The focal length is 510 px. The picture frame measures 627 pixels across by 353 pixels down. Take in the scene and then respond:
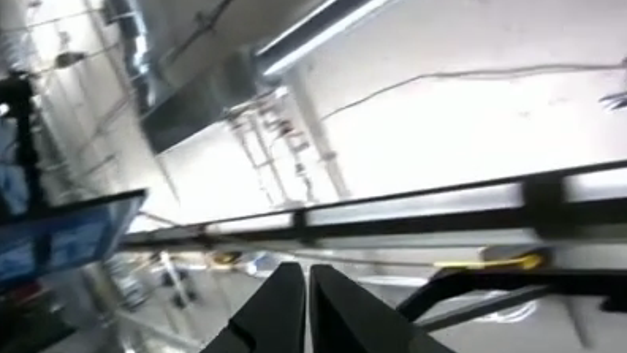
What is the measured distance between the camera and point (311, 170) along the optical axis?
308.3 cm

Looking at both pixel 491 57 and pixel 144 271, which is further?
pixel 144 271

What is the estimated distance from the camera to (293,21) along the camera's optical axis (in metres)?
2.798

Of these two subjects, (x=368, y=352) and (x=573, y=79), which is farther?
(x=573, y=79)

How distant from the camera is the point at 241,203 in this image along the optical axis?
358.6 cm

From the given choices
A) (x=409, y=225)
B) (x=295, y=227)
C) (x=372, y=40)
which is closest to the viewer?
(x=409, y=225)

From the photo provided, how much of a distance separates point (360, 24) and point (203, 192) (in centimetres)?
189.0

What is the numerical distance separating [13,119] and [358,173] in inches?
77.86

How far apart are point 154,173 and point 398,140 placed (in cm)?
238.8

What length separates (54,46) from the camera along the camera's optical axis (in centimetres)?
469.0

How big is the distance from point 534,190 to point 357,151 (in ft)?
4.504

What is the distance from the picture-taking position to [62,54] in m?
4.662

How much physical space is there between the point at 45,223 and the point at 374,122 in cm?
193.9

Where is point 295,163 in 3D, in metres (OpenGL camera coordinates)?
(-0.122, 0.075, -3.152)

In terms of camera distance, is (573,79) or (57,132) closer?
(573,79)

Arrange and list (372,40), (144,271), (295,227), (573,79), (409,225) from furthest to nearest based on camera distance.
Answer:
(144,271)
(372,40)
(295,227)
(573,79)
(409,225)

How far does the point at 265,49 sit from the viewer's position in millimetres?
2927

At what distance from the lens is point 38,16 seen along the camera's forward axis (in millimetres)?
4703

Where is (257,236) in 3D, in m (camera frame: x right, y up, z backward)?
(-0.284, -0.299, -2.516)

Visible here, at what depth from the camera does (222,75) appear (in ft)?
10.655

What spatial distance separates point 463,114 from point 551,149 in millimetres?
391

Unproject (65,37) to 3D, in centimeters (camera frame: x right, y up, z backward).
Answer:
(-229.1, 128.8, -455.1)

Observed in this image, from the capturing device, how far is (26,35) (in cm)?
482.3
